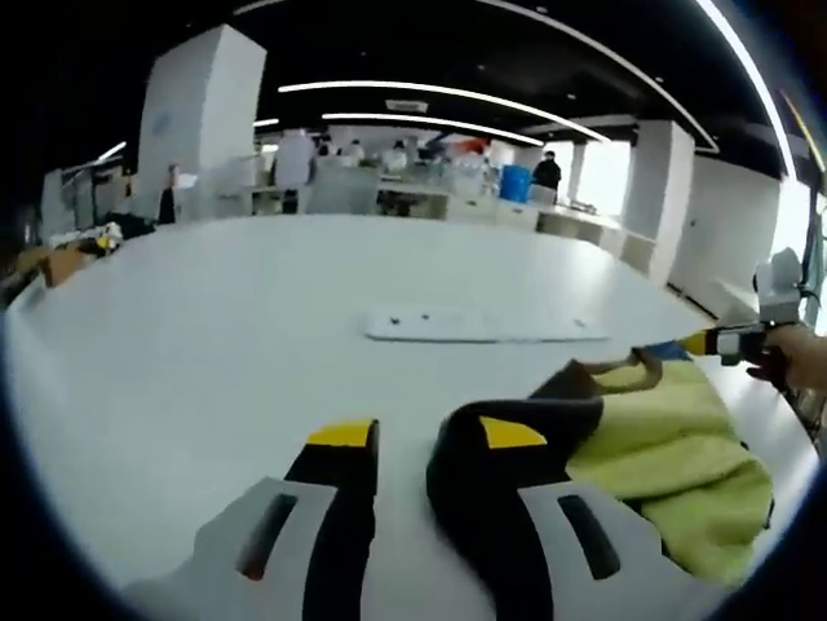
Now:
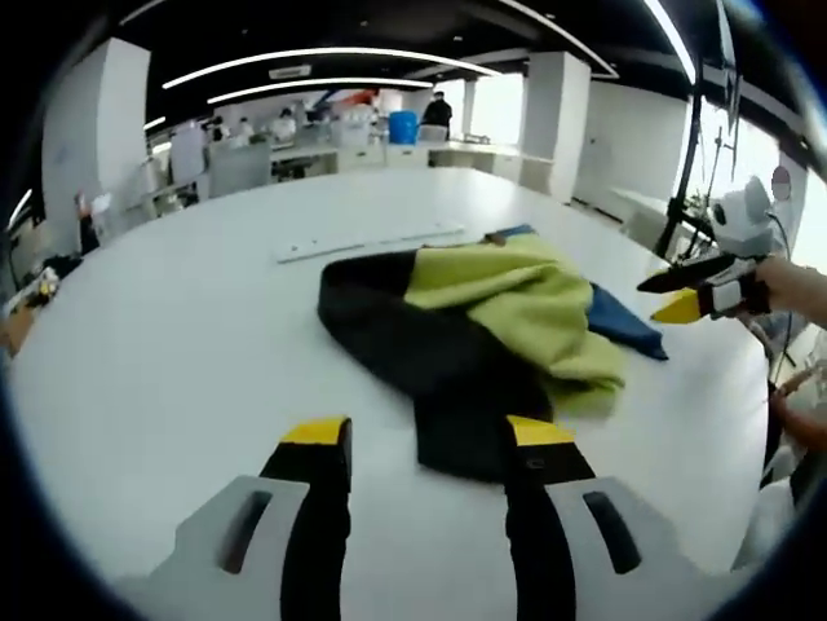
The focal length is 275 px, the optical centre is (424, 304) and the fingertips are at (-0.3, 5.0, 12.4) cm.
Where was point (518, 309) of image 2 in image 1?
[706, 522]
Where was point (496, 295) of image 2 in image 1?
[685, 493]
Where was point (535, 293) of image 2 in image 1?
[723, 493]
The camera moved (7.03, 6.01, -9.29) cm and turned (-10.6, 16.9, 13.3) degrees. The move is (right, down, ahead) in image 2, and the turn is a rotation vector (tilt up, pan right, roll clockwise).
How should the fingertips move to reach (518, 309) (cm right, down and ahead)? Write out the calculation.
In image 1: (706, 522)
Lens distortion: too large to triangulate
Depth ≈ 19.4 cm
Right of the camera ≈ 6.9 cm
Down from the camera ≈ 0.4 cm
Offset = (right, down, depth) − fingertips = (6.9, 0.4, 19.4) − (-0.3, 5.0, 12.4) = (7.2, -4.6, 7.0) cm
Between the fingers? no
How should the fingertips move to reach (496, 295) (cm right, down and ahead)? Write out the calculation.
In image 1: (685, 493)
Lens distortion: too large to triangulate
Depth ≈ 21.5 cm
Right of the camera ≈ 5.8 cm
Down from the camera ≈ -0.7 cm
Offset = (right, down, depth) − fingertips = (5.8, -0.7, 21.5) − (-0.3, 5.0, 12.4) = (6.1, -5.7, 9.1) cm
Between the fingers? no
